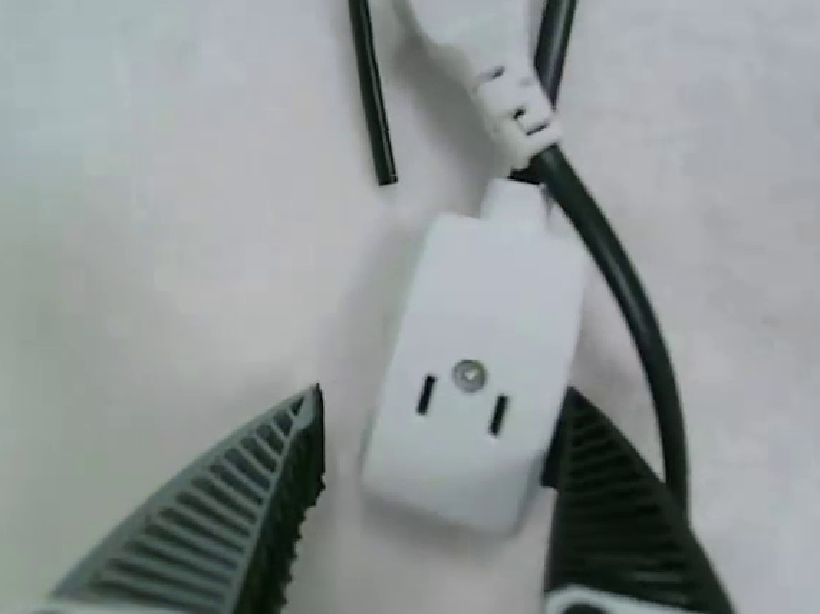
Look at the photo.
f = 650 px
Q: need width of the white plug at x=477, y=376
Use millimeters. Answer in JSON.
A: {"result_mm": 27}
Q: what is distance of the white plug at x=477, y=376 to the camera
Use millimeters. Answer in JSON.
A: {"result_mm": 104}
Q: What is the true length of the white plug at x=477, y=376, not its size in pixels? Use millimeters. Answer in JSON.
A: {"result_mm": 56}
